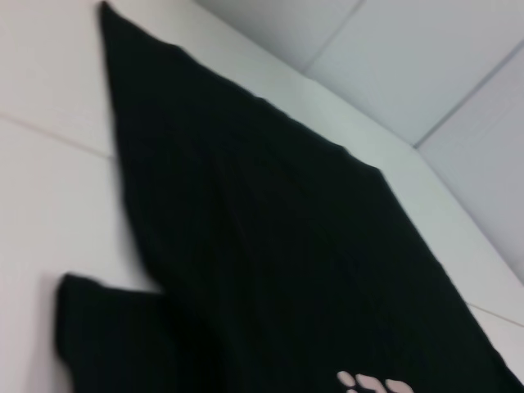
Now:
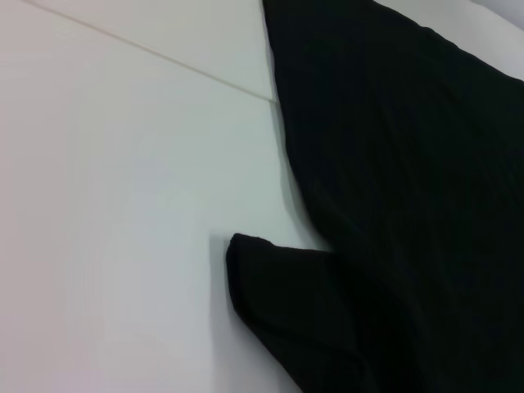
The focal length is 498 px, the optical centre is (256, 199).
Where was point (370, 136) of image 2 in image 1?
[205, 190]
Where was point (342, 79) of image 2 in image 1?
[181, 140]
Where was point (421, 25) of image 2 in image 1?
[256, 96]
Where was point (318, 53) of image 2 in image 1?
[160, 116]
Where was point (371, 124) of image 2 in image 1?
[206, 180]
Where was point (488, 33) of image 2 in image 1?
[316, 107]
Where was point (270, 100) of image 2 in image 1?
[108, 156]
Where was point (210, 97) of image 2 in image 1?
[47, 150]
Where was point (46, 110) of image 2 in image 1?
out of view
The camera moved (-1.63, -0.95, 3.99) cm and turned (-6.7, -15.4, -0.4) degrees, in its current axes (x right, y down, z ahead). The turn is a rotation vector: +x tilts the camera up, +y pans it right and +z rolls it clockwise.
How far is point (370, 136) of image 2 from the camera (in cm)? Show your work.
Match in image 1: (205, 190)
Lens distortion: small
With the camera's turn undone = (205, 190) rotated by (6.7, 15.4, 0.4) degrees = (340, 131)
Shift in x = 340 − 370 = -30 px
Pixels from centre = 340 − 256 = 84 px
Depth = (focal length × move right − pixels from centre × move ahead) / shift = (498 × (-1.63) − 84 × 3.99) / (-30) = (-811.74 − 335.16) / (-30) = -1146.9 / (-30) = 38.2 cm
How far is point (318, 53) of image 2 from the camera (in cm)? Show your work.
Match in image 1: (160, 116)
Lens distortion: small
With the camera's turn undone = (160, 116) rotated by (6.7, 15.4, 0.4) degrees = (295, 56)
Shift in x = 295 − 318 = -23 px
Pixels from centre = 295 − 256 = 39 px
Depth = (focal length × move right − pixels from centre × move ahead) / shift = (498 × (-1.63) − 39 × 3.99) / (-23) = (-811.74 − 155.61) / (-23) = -967.35 / (-23) = 42.1 cm
